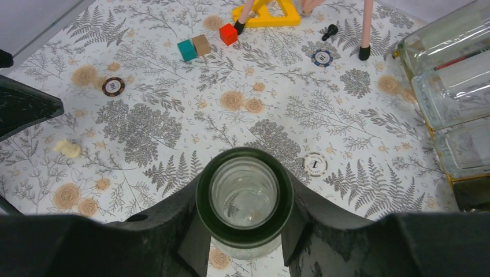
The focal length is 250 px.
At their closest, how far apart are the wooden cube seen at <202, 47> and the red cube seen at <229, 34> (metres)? ~0.03 meters
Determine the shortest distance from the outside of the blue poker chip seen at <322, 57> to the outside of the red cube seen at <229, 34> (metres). ~0.15 meters
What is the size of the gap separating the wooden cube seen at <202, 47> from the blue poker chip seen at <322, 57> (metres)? ~0.19 meters
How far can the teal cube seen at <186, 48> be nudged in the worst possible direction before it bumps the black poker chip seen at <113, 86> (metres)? ~0.12 meters
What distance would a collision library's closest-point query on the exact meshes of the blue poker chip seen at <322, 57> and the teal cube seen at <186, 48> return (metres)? ~0.21 meters
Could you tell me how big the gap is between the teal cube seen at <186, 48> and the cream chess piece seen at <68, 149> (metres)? ~0.23 meters
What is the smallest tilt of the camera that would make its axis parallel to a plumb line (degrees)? ~21 deg
